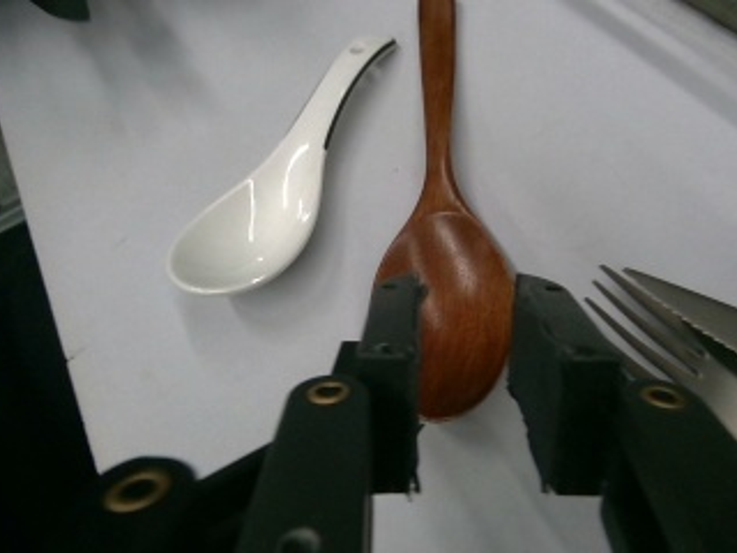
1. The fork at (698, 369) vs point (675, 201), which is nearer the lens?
fork at (698, 369)
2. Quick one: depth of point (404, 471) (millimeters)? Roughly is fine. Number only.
74
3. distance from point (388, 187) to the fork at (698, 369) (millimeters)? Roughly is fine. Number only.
113
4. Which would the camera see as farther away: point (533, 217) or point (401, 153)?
point (401, 153)
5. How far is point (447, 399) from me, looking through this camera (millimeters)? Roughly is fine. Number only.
123
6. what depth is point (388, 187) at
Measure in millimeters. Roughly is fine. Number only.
180
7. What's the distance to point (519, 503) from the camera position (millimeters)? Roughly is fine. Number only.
125
